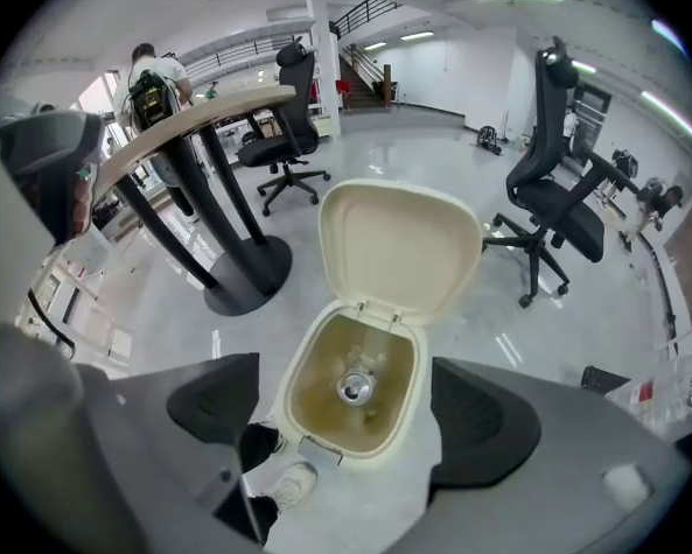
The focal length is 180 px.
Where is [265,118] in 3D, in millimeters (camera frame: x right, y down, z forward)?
(-1075, -2089, 1692)

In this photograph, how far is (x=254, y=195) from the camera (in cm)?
137.3

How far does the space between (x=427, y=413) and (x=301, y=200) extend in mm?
1447

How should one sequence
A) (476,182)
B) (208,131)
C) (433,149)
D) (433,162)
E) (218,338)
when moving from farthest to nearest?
(433,149), (433,162), (476,182), (218,338), (208,131)

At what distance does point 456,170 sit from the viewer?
1.48 metres

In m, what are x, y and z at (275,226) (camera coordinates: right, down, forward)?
(-0.462, -0.329, 1.081)

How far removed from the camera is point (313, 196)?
3.853 feet

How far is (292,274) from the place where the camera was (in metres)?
0.85

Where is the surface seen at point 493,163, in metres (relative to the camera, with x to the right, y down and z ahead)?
(1.994, -1.515, 1.672)

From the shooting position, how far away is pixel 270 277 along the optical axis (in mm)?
836

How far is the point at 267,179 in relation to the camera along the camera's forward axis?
5.061 ft

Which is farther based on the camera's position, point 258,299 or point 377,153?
point 377,153

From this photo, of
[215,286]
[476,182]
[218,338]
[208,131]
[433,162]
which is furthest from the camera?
[433,162]

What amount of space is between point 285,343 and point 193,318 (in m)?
0.55

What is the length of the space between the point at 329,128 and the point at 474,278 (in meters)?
2.62

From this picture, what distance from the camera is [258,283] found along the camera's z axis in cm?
70.6

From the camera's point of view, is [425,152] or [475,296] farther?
[425,152]

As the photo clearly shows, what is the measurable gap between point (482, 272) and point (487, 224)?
0.47 metres

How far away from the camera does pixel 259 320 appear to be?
0.72m

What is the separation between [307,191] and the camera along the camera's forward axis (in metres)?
1.31

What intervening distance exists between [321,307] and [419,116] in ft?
14.16

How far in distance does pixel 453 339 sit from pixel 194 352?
3.754 feet

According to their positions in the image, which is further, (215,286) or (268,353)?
(215,286)
